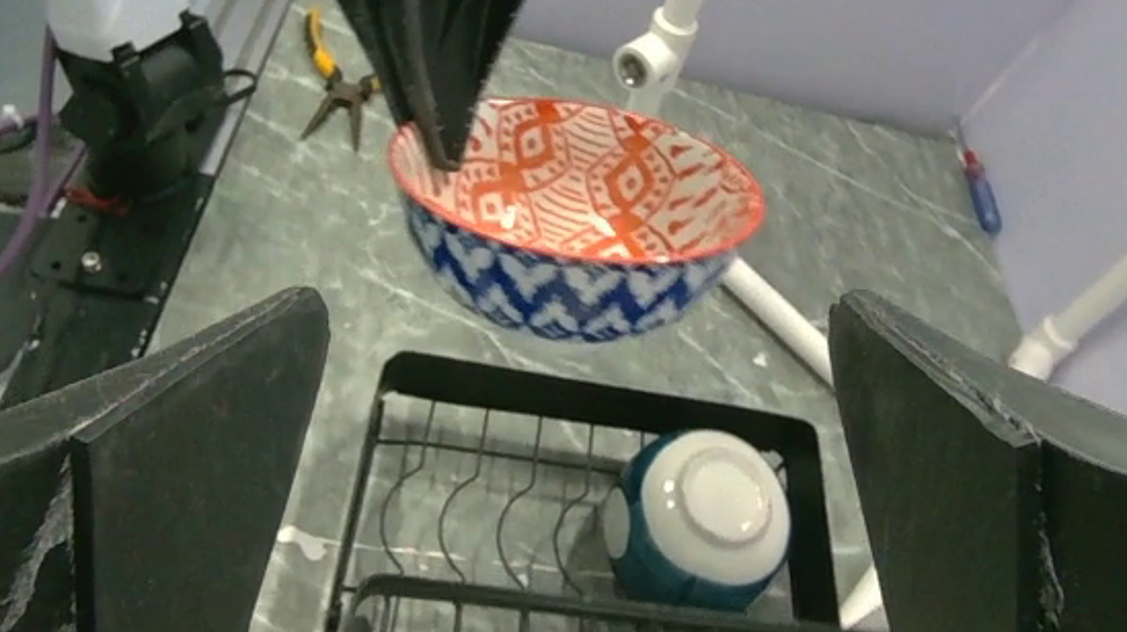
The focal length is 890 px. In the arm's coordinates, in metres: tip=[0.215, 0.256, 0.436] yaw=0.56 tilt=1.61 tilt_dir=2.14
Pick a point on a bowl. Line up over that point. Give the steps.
Bowl: pixel (694, 509)
Where the gripper would land: below the picture
Error right in the picture ≈ 0.162 m
Error up in the picture ≈ 0.126 m
Picture right, in the arm's axes = (cos(yaw), sin(yaw)) = (cos(0.56), sin(0.56)) = (0.847, 0.531)
Picture up, in the arm's axes = (-sin(yaw), cos(yaw)) = (-0.531, 0.847)
Move = error right * picture right + error up * picture up = 0.162 * (0.847, 0.531) + 0.126 * (-0.531, 0.847) = (0.070, 0.193) m
New position = tip + move = (0.215, 0.256) + (0.070, 0.193) = (0.285, 0.449) m
Distance to move = sqrt(0.070^2 + 0.193^2) = 0.205 m
Already lined up (within 0.02 m)? 0.205 >= 0.02, so no
